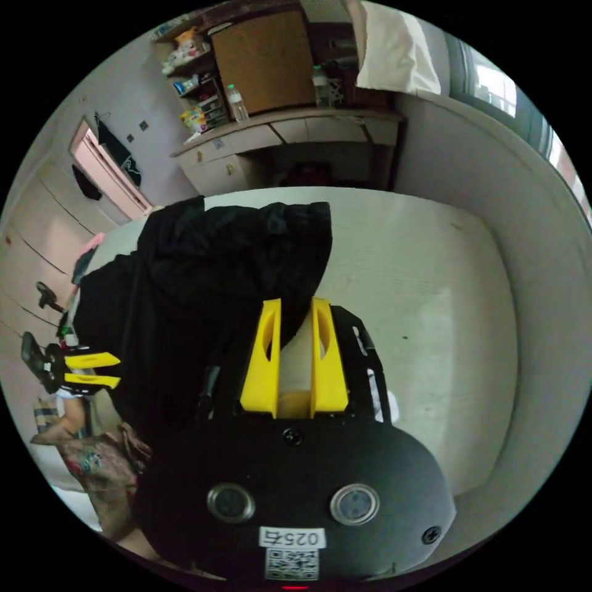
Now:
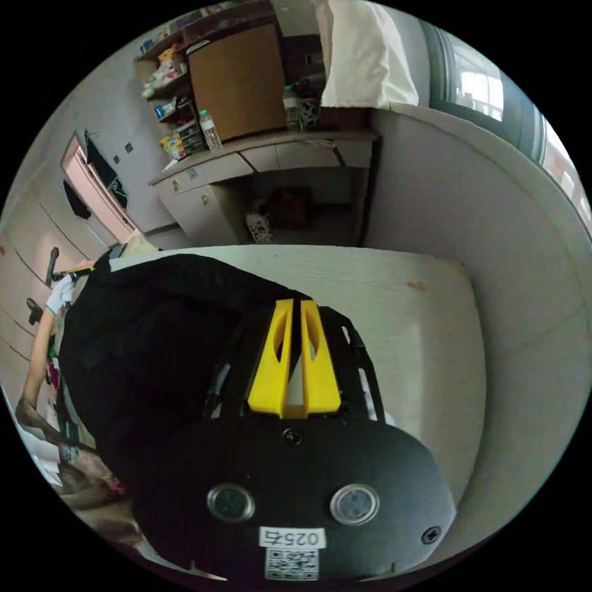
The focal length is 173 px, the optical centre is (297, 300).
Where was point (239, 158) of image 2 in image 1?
[268, 129]
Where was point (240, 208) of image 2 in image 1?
[262, 180]
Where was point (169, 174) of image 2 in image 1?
[193, 145]
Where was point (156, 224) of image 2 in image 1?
[173, 198]
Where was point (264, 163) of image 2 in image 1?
[293, 135]
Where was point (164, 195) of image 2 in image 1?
[186, 166]
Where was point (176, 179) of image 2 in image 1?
[200, 150]
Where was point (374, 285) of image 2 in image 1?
[423, 220]
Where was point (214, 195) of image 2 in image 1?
[240, 165]
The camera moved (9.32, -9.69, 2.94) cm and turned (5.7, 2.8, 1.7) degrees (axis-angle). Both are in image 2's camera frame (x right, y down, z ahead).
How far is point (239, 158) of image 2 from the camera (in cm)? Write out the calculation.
Match in image 1: (268, 129)
Lens distortion: too large to triangulate
Estimated depth ≈ 70.9 cm
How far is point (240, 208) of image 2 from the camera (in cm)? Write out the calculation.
Match in image 1: (262, 180)
Lens distortion: too large to triangulate
Estimated depth ≈ 127.2 cm
